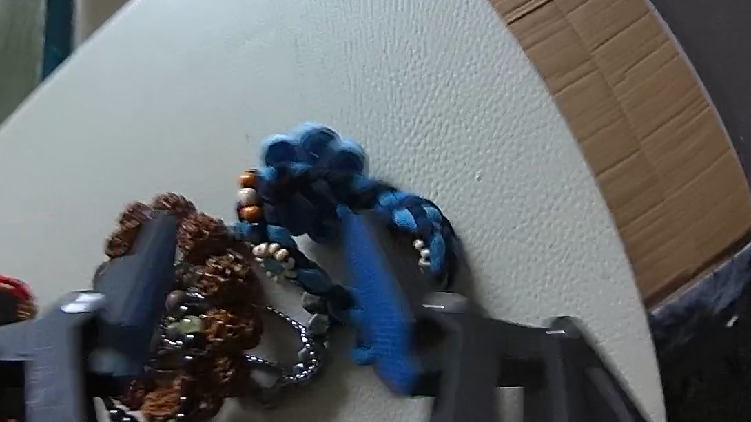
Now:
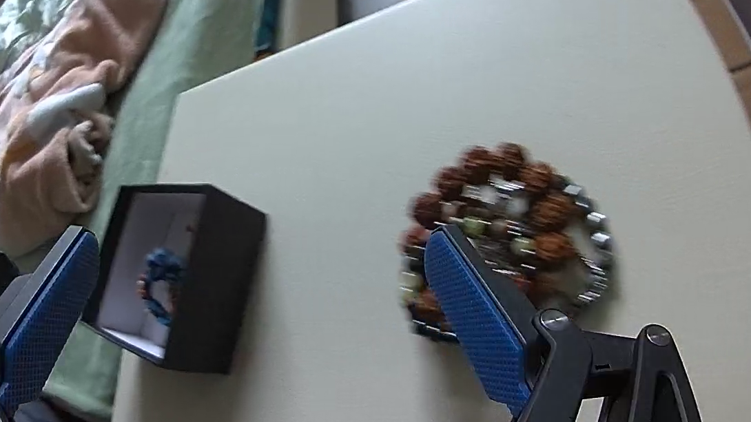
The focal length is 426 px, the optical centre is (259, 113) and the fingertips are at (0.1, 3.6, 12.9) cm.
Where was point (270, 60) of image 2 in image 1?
[29, 105]
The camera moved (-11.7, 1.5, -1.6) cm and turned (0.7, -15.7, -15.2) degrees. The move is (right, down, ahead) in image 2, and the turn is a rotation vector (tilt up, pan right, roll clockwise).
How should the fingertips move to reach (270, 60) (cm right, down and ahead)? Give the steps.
In image 1: (29, 105)
Lens distortion: too large to triangulate
Depth by eye ≈ 36.3 cm
Right of the camera = (x − centre x) × depth ÷ focal length = (270 − 259) × 36.3 ÷ 426 = 0.9 cm
Down from the camera = (y − centre y) × depth ÷ focal length = (60 − 113) × 36.3 ÷ 426 = -4.5 cm
Offset = (right, down, depth) − fingertips = (0.9, -4.5, 36.3) − (0.1, 3.6, 12.9) = (0.8, -8.1, 23.4) cm
Between the fingers? no
